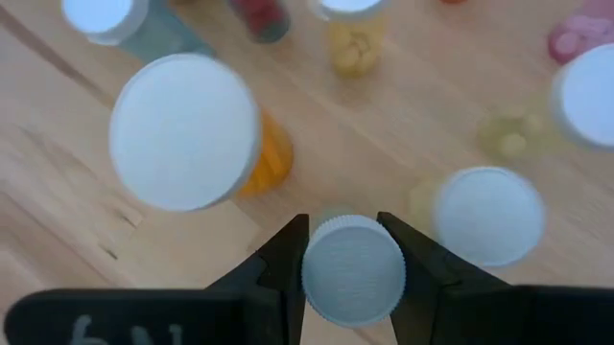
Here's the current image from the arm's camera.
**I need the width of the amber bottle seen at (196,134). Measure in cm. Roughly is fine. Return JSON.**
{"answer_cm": 4}

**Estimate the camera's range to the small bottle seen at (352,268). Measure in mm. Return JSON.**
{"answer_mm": 77}

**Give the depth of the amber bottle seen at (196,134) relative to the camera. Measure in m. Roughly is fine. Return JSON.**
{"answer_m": 0.09}

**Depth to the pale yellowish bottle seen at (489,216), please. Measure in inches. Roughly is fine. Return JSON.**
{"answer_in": 3}

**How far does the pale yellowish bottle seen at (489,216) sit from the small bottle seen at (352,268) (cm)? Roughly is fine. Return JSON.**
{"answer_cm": 4}

